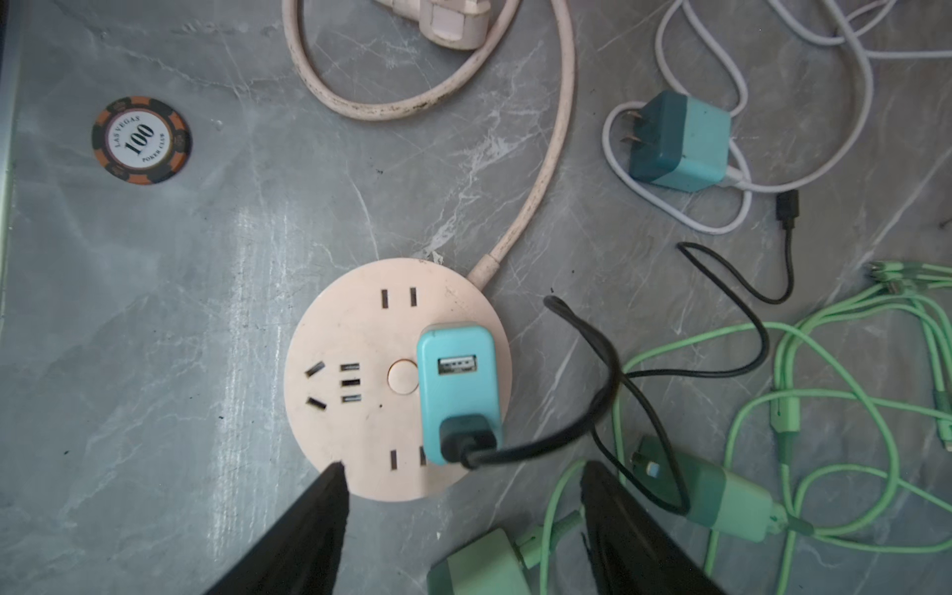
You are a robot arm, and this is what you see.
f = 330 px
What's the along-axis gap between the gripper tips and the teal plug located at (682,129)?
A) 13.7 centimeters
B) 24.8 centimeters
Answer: A) 13.7 centimeters
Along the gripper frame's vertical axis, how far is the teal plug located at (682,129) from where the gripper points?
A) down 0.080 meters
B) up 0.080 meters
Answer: B) up 0.080 meters
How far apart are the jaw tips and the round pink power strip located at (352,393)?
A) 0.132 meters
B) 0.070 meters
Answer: B) 0.070 meters
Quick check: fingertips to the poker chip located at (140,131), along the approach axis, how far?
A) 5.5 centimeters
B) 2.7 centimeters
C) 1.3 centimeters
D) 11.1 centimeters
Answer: D) 11.1 centimeters
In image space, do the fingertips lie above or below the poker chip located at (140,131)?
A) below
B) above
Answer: A) below
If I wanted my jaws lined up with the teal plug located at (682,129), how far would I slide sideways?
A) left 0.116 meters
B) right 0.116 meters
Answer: B) right 0.116 meters
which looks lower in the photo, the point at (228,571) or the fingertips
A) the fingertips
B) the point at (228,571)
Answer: B) the point at (228,571)
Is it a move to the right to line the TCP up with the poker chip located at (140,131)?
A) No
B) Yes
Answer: A) No
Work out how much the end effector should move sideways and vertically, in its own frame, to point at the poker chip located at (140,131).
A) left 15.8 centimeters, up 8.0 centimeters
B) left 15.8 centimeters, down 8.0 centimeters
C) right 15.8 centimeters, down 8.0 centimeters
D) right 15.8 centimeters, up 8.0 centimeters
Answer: A) left 15.8 centimeters, up 8.0 centimeters
